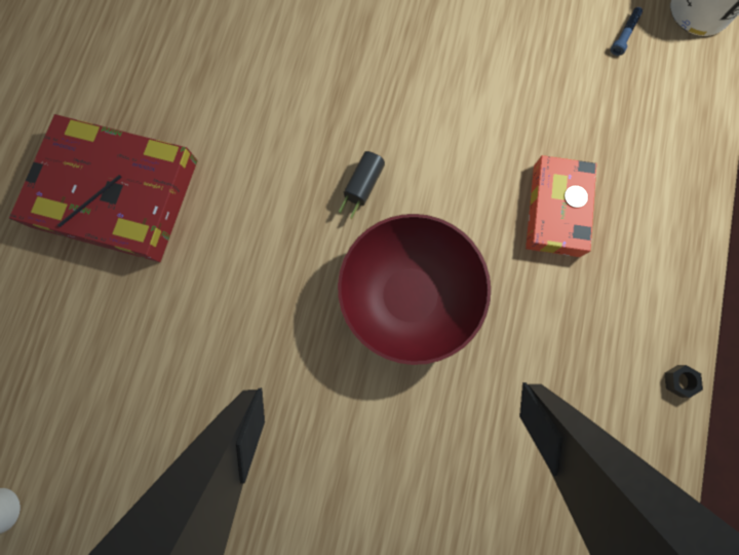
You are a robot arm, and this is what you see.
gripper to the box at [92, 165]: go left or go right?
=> left
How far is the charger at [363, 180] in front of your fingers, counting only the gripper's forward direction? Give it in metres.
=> 0.324
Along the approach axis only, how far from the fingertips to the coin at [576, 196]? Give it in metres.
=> 0.310
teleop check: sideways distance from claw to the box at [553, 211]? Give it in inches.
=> 6.9 to the right
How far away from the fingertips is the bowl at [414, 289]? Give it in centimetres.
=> 30.2
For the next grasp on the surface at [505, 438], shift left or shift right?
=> right
